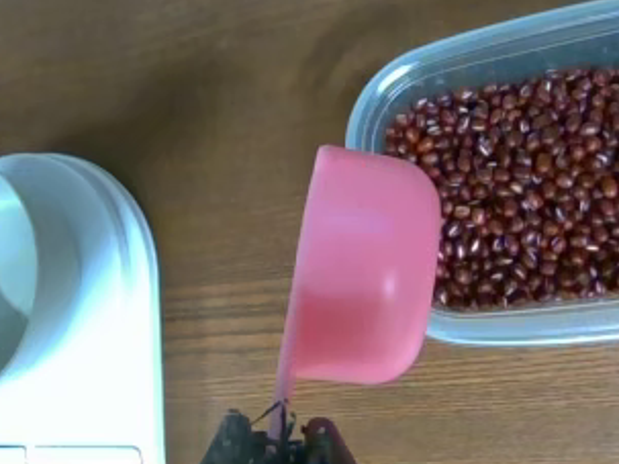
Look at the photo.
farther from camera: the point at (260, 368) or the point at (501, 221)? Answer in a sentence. Comparing the point at (501, 221) and the point at (260, 368), the more distant object is the point at (260, 368).
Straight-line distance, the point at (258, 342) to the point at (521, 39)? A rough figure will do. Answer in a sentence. The 3D distance between the point at (258, 342) and the point at (521, 39) comes to 19 cm.
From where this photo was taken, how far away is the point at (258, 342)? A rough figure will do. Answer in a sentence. The point at (258, 342) sits 35 cm from the camera.
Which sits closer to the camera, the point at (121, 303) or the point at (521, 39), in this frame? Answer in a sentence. Out of the point at (121, 303) and the point at (521, 39), closest to the camera is the point at (521, 39).
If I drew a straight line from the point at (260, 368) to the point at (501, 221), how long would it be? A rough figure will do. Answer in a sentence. The vector from the point at (260, 368) to the point at (501, 221) has a length of 15 cm.
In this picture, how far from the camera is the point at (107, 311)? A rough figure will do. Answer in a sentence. The distance from the camera to the point at (107, 311) is 34 cm.
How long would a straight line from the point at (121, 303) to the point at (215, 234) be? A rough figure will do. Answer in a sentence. The vector from the point at (121, 303) to the point at (215, 234) has a length of 6 cm.
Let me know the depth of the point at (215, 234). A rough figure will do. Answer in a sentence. Along the camera's viewing axis, the point at (215, 234) is 36 cm out.
